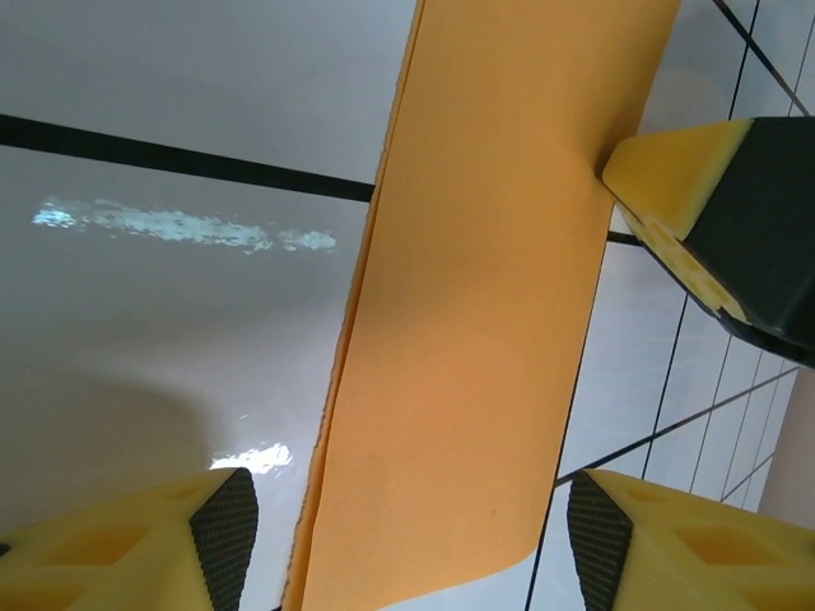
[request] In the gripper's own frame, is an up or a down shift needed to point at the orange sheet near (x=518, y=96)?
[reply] up
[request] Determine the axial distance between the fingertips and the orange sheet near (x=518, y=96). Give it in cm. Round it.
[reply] 8 cm
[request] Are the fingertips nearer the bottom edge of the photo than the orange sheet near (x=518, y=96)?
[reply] yes
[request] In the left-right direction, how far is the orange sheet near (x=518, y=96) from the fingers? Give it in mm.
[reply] 29 mm right
